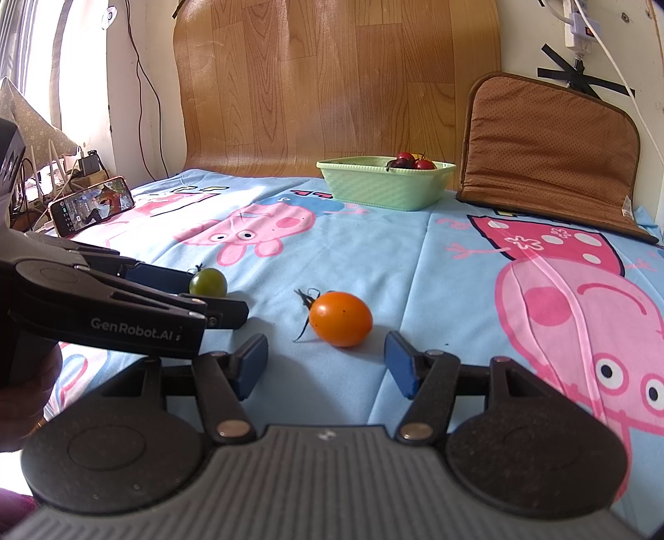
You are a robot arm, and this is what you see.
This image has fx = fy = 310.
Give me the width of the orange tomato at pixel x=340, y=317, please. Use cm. Somewhere near 3.4 cm.
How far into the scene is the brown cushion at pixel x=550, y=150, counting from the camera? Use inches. Depth: 16.4 in.
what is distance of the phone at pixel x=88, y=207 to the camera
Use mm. Its depth is about 412 mm.
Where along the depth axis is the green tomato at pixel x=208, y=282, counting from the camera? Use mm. Estimated at 200 mm.
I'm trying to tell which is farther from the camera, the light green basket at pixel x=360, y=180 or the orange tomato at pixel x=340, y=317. I'd go with the light green basket.
